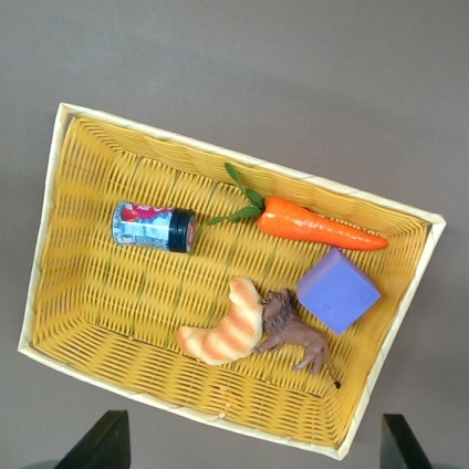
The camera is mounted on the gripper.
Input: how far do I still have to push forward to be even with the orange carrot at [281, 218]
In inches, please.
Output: 11.5 in
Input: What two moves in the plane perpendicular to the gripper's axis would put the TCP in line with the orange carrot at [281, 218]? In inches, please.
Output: right: 0.3 in and up: 3.0 in
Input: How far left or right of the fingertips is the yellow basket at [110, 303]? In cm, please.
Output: left: 19.9 cm
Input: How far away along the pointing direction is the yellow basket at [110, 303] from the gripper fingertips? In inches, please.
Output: 13.7 in
